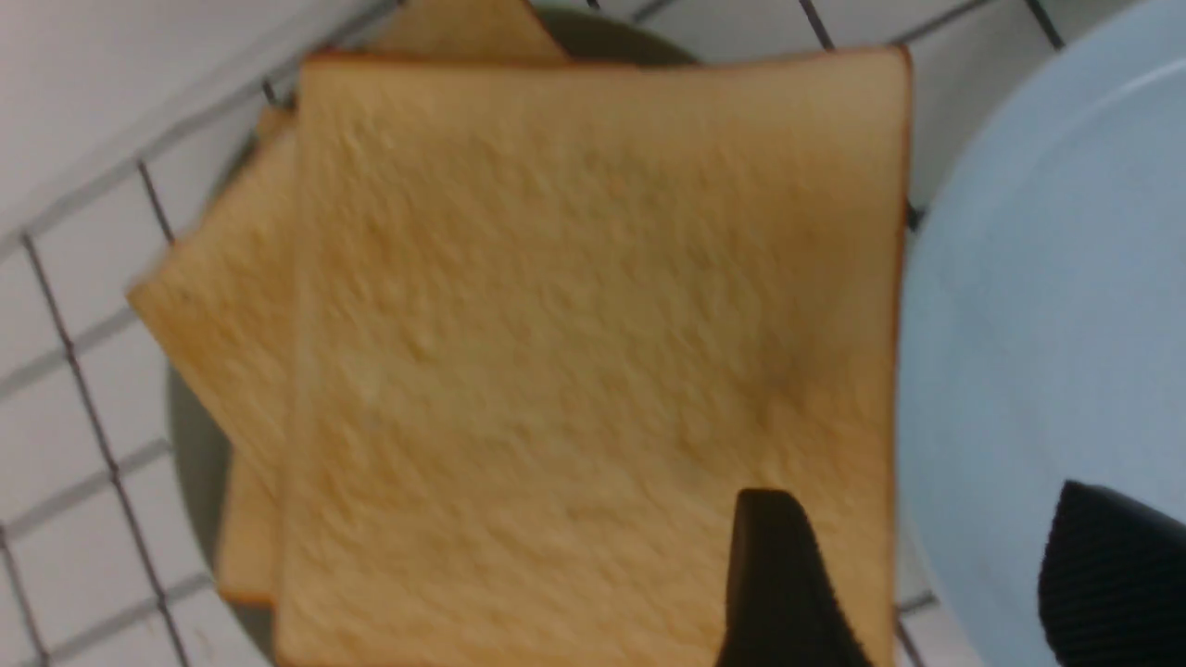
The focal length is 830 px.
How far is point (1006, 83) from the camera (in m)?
0.205
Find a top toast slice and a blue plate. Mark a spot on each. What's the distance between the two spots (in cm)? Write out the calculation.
Top toast slice: at (593, 353), depth: about 17.4 cm
Blue plate: at (1046, 277), depth: about 19.9 cm
Gap across the image: about 10.9 cm
Depth gap = 19.9 - 17.4 = 2.5 cm
Distance = sqrt(gap across the image^2 + depth gap^2) = sqrt(10.9^2 + 2.5^2) = 11.2 cm
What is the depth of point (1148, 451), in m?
0.192
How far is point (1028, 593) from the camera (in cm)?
11.6
